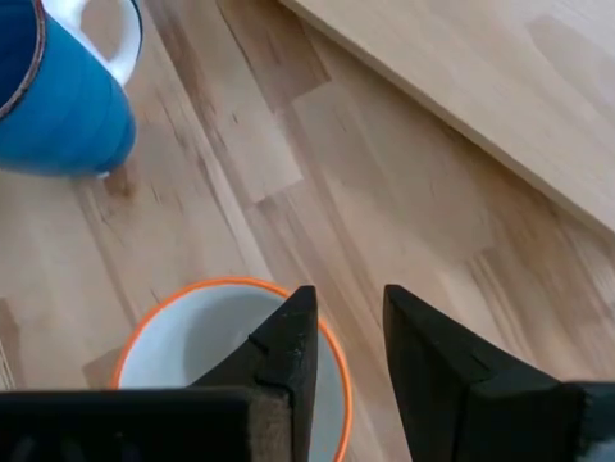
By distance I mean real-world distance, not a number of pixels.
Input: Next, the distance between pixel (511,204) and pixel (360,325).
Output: 11.4 cm
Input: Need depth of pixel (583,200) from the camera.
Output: 19.5 cm
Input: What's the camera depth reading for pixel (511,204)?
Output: 24.2 cm
